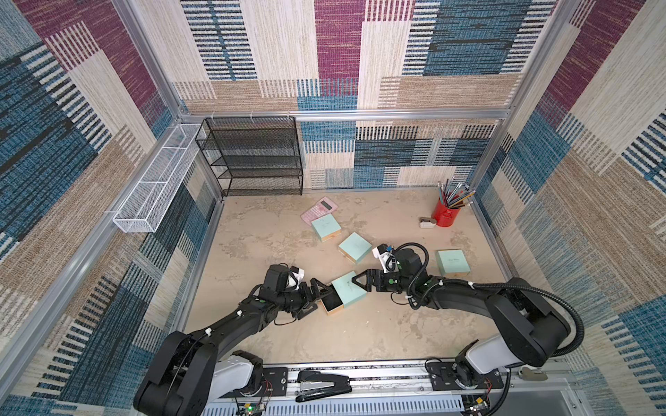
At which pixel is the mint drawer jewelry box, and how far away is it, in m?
(453, 261), 0.959 m
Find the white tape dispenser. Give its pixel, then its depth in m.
(427, 222), 1.086 m
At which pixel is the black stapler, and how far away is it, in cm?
(312, 386), 73.6 cm
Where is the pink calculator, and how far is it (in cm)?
(325, 206), 114.7 cm
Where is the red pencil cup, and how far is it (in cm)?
(443, 216), 104.1 cm
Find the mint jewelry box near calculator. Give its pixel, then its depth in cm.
(326, 227), 105.4 cm
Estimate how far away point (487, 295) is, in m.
0.512
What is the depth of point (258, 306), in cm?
63.8
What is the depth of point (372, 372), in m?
0.785
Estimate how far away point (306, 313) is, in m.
0.829
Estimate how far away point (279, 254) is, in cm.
102.4
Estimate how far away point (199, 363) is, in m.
0.424
